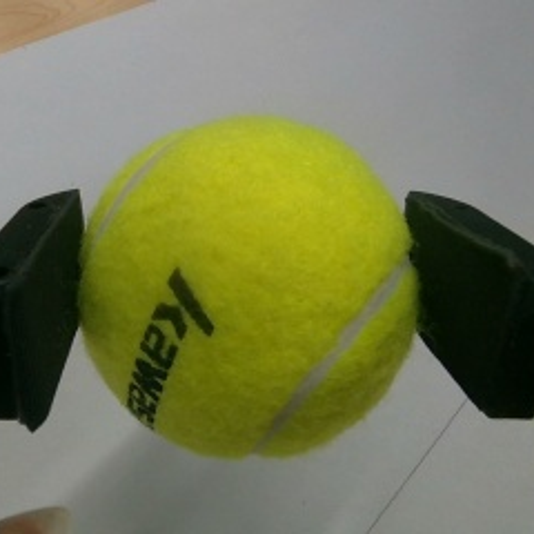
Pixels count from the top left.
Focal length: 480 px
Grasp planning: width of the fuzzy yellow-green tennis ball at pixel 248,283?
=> 53 millimetres
